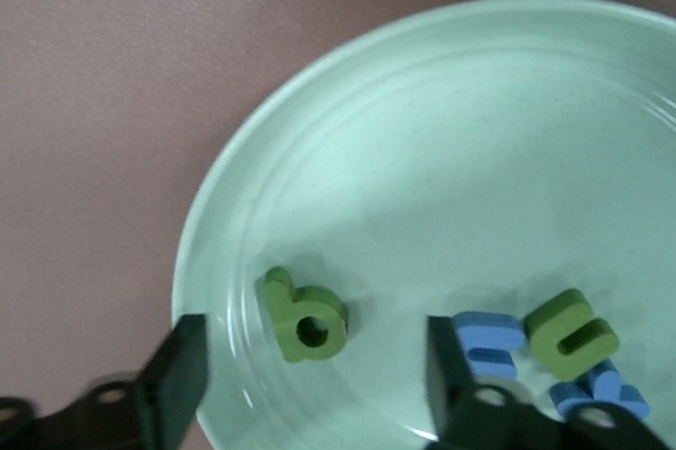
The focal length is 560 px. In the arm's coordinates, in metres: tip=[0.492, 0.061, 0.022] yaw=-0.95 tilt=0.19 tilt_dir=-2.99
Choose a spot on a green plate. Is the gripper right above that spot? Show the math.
Green plate: pixel (499, 154)
Where the gripper would land: (323, 324)
Gap right in the image ≈ 0.054 m
Gap up in the image ≈ 0.057 m
Image right, in the arm's axes = (cos(yaw), sin(yaw)) = (cos(-0.95), sin(-0.95)) = (0.582, -0.813)
Image up, in the arm's axes = (-sin(yaw), cos(yaw)) = (0.813, 0.582)
Move = gap right * image right + gap up * image up = 0.054 * (0.582, -0.813) + 0.057 * (0.813, 0.582) = (0.078, -0.011) m
Goal = tip + move = (0.492, 0.061) + (0.078, -0.011) = (0.570, 0.050) m
Length of the move = sqrt(0.078^2 + (-0.011)^2) = 0.079 m
Lined up (within 0.02 m)? 0.079 >= 0.02, so no
